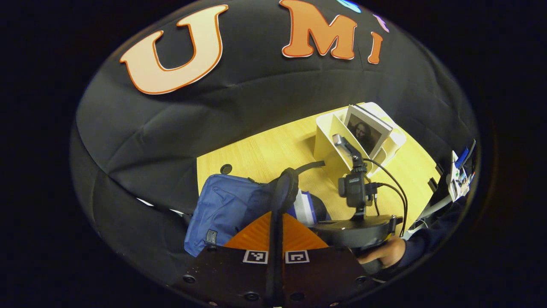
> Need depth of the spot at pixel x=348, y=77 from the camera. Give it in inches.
19.2 in
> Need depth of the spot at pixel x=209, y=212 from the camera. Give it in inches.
13.2 in
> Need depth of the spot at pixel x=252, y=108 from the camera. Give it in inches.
19.6 in
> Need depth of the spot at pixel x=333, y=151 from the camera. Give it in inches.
15.4 in
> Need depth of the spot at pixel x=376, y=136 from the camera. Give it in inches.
12.8 in
